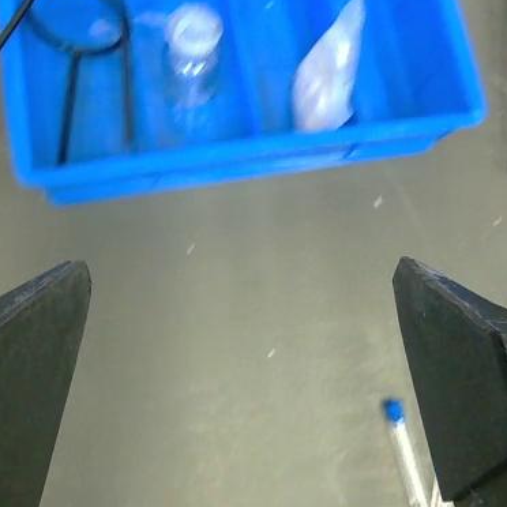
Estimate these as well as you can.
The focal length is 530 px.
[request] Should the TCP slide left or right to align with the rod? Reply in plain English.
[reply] Left, I think.
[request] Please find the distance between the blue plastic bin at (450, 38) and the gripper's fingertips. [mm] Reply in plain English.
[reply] I estimate 354 mm.
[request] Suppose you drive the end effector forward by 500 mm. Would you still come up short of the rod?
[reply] Nope
